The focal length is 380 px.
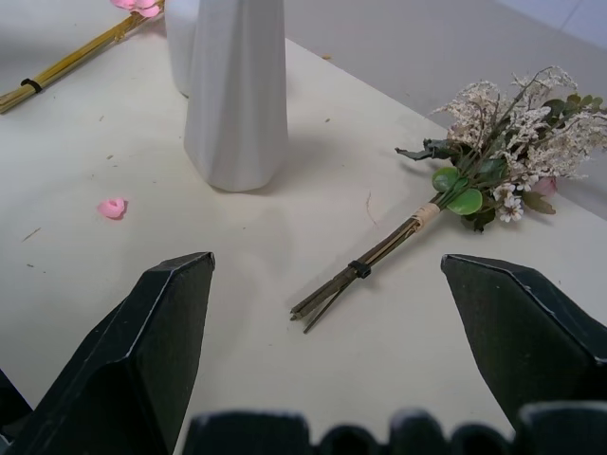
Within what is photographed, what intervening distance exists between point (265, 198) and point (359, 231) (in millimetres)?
77

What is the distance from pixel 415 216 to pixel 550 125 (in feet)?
0.470

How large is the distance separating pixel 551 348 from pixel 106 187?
0.280 m

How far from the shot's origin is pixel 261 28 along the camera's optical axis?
0.209 m

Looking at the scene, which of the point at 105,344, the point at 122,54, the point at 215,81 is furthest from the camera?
the point at 122,54

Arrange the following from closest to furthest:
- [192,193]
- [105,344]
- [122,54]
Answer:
1. [105,344]
2. [192,193]
3. [122,54]

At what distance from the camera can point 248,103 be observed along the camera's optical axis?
0.766 ft

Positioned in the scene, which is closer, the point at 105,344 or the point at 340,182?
the point at 105,344

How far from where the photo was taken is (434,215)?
285 mm

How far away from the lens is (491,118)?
308mm

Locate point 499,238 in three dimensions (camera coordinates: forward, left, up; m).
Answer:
(0.301, -0.162, -0.009)

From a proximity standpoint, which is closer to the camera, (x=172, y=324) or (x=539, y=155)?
(x=172, y=324)

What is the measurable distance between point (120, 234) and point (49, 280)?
4.8 centimetres

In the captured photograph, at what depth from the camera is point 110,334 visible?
0.062 m

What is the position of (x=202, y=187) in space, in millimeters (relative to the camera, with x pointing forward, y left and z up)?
(283, 73, 31)

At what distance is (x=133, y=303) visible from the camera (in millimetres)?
68

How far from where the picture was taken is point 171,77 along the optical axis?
0.362 meters

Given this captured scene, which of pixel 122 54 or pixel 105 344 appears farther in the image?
pixel 122 54

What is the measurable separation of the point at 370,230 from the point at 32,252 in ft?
0.751

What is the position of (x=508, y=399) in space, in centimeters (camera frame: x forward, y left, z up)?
(7.5, -4.2, -3.5)

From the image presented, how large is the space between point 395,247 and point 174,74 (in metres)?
0.238

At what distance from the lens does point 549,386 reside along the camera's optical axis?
64 mm

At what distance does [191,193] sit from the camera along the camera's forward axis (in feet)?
0.913
